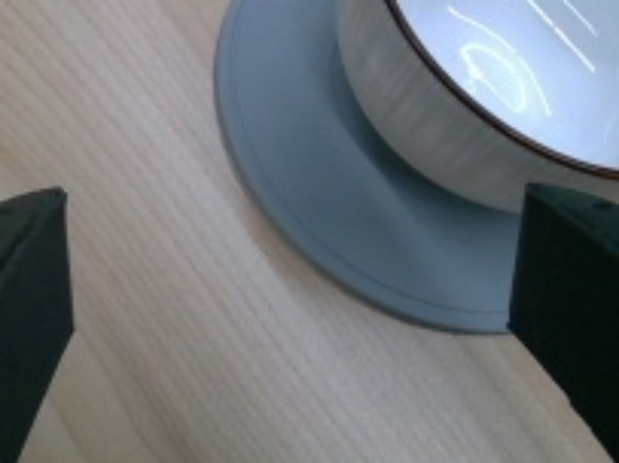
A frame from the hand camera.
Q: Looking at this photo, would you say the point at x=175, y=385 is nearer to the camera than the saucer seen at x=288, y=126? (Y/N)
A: Y
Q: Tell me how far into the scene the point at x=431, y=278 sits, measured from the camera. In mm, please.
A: 205 mm
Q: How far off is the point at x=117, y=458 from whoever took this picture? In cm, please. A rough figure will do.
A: 16 cm
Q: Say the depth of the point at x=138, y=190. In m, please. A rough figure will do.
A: 0.19 m
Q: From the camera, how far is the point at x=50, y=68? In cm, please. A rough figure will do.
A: 19 cm
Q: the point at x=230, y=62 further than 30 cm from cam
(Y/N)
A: N
